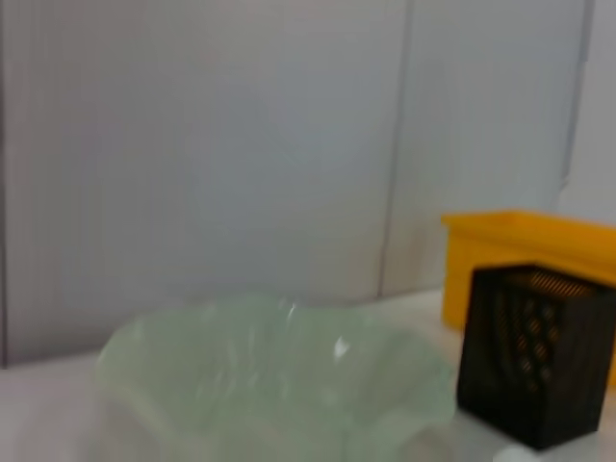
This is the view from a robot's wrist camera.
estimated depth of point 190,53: 0.488m
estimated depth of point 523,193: 0.851m
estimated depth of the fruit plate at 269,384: 0.436m
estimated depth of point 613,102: 0.862m
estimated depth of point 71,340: 0.478m
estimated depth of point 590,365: 0.386m
